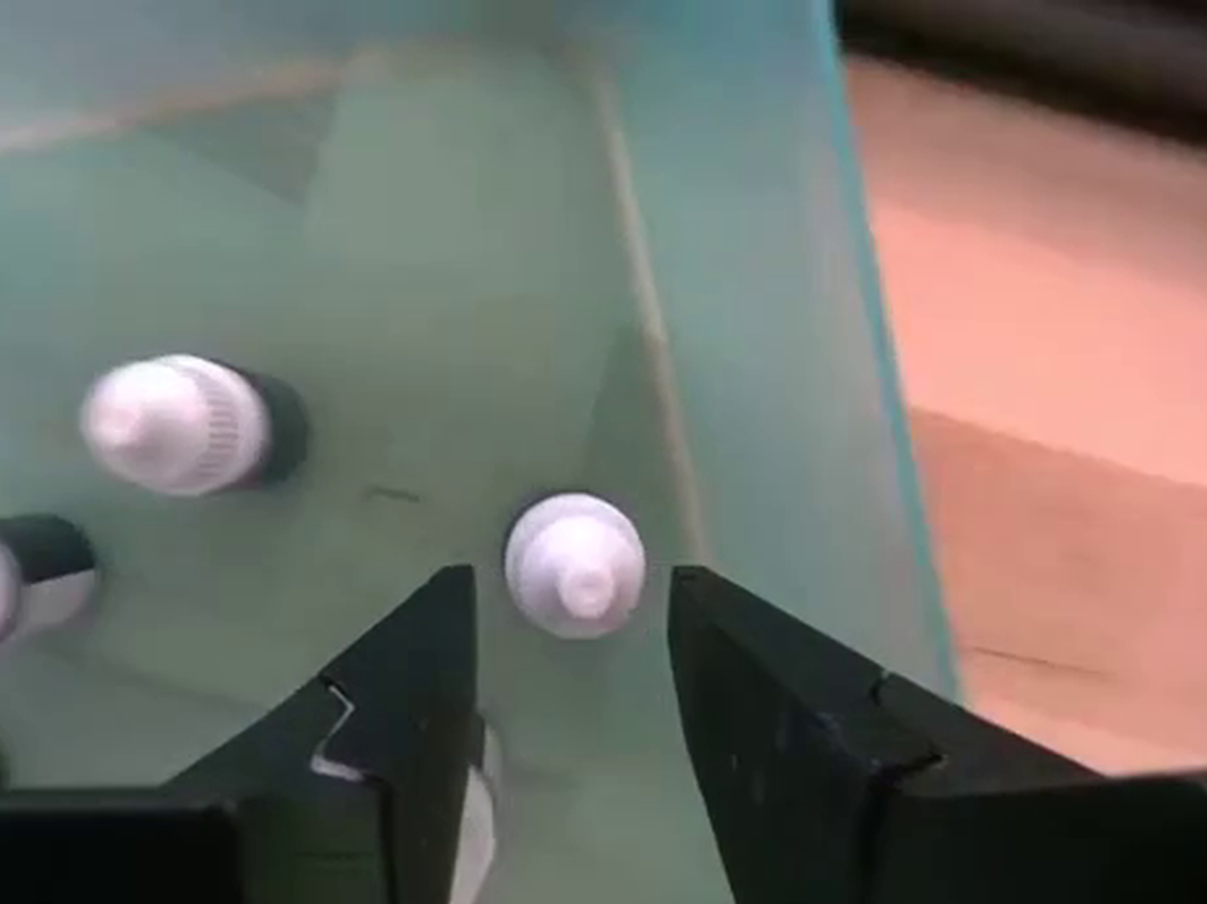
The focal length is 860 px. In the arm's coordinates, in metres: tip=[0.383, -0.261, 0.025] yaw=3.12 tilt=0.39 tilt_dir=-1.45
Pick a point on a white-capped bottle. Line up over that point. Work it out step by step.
White-capped bottle: at (572, 562)
Going straight down, the gripper lands at: (592, 611)
Gap right in the picture: about -0.002 m
Gap up in the picture: about 0.008 m
Picture right, in the arm's axes = (cos(yaw), sin(yaw)) = (cos(3.12), sin(3.12)) = (-1.000, 0.022)
Picture up, in the arm's axes = (-sin(yaw), cos(yaw)) = (-0.022, -1.000)
Move = gap right * picture right + gap up * picture up = -0.002 * (-1.000, 0.022) + 0.008 * (-0.022, -1.000) = (0.002, -0.008) m
Goal = tip + move = (0.383, -0.261) + (0.002, -0.008) = (0.385, -0.269) m
Distance to move = sqrt(0.002^2 + (-0.008)^2) = 0.008 m
Lined up before the move (within 0.02 m)? 0.008 < 0.02, so yes
